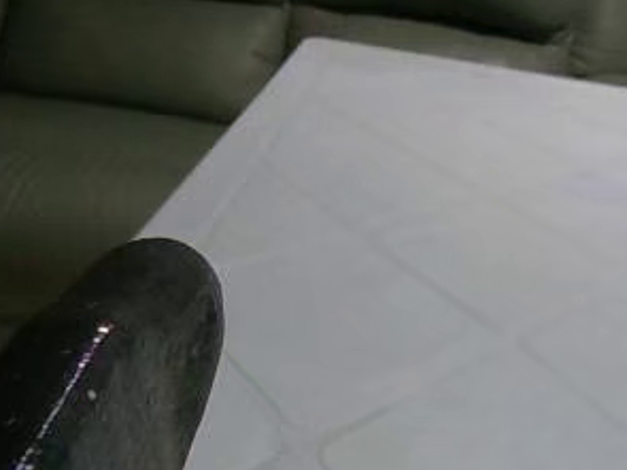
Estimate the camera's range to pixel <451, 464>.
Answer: 28.2 centimeters.
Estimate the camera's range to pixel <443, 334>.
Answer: 36.1 centimeters.
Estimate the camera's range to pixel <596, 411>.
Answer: 31.9 centimeters.
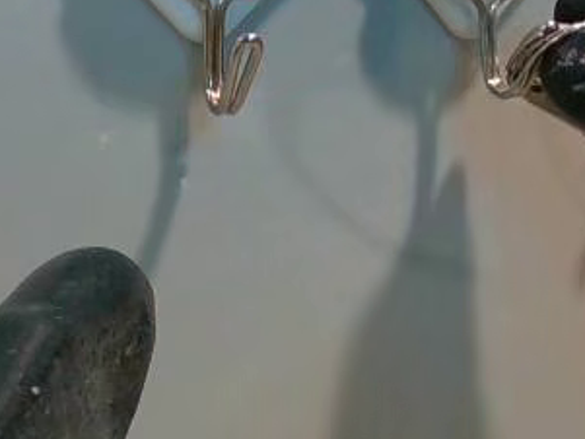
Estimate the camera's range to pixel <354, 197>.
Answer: 16.2 centimeters.
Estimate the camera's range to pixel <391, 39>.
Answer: 15.8 centimeters.
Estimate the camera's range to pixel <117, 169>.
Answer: 14.1 centimeters.
